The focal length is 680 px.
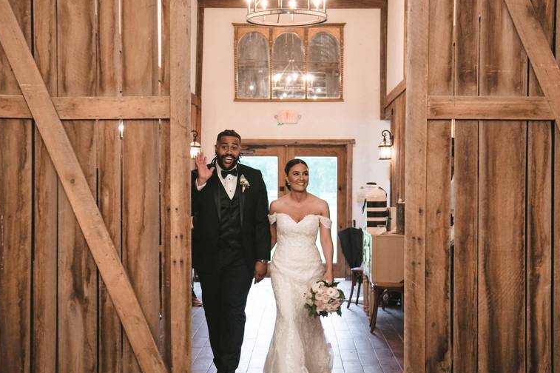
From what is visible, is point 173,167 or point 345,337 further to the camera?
point 345,337

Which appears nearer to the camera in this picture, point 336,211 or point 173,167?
point 173,167

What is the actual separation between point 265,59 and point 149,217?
25.7 feet

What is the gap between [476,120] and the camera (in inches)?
164

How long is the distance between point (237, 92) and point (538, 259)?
323 inches

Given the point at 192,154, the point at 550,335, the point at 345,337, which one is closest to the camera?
the point at 550,335

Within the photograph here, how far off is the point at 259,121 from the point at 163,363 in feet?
25.8

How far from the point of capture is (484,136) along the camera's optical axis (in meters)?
4.17

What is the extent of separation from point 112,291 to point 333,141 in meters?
7.87

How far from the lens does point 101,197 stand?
13.8ft

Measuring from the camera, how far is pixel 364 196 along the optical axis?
437 inches

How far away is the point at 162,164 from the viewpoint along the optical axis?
4.21m

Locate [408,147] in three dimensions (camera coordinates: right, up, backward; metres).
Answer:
(0.80, 0.24, -4.21)

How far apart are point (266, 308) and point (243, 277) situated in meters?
3.60

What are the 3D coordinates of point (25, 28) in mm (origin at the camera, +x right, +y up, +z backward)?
(-1571, 975, -4183)

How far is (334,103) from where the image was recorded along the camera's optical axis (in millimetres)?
11705

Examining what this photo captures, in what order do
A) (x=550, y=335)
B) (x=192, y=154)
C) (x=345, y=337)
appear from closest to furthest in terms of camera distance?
(x=550, y=335)
(x=345, y=337)
(x=192, y=154)

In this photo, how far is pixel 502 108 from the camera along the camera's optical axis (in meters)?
4.14

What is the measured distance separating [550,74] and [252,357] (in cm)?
325

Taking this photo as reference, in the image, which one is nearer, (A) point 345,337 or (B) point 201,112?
(A) point 345,337

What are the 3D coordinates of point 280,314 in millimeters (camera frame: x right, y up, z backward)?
(5, -929, -4874)

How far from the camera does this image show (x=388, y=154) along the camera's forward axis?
410 inches

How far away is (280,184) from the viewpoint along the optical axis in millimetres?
11667
